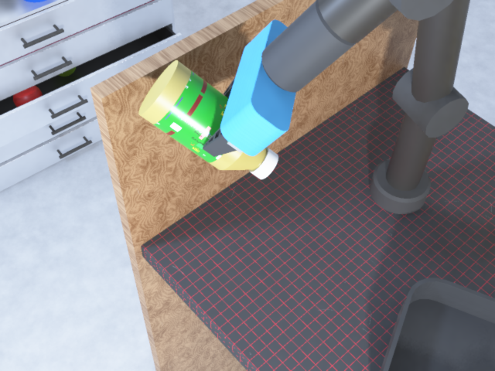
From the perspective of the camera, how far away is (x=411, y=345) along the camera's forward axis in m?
0.758

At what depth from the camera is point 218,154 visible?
1.886 feet

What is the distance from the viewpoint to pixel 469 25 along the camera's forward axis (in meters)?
2.496

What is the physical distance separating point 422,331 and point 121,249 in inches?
47.07

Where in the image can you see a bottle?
[197, 118]

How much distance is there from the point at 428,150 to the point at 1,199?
1484mm

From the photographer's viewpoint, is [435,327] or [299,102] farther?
[299,102]

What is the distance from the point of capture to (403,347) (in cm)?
75.6

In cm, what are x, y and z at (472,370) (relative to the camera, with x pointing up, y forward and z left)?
(-21.8, 74.1, -26.6)

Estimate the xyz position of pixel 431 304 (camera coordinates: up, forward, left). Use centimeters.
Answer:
(-15.0, 79.3, -23.2)

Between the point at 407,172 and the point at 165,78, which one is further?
the point at 407,172

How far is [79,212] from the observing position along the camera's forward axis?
74.49 inches

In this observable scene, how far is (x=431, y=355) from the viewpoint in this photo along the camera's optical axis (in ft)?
2.464

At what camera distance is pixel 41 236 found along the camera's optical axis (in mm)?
1836

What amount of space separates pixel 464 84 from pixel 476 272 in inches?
63.39

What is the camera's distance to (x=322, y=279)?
0.815 meters

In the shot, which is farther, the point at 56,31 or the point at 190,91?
the point at 56,31

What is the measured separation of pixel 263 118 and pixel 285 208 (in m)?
0.399
